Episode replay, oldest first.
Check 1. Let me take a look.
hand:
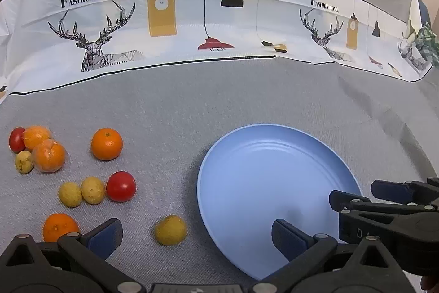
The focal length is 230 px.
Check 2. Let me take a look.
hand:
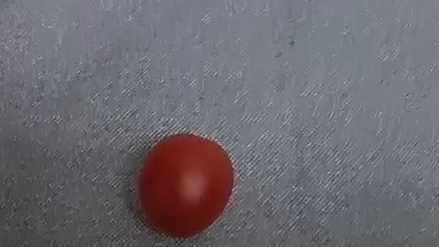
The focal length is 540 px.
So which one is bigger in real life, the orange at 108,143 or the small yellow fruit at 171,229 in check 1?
The orange
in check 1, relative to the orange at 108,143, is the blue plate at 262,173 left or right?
Right
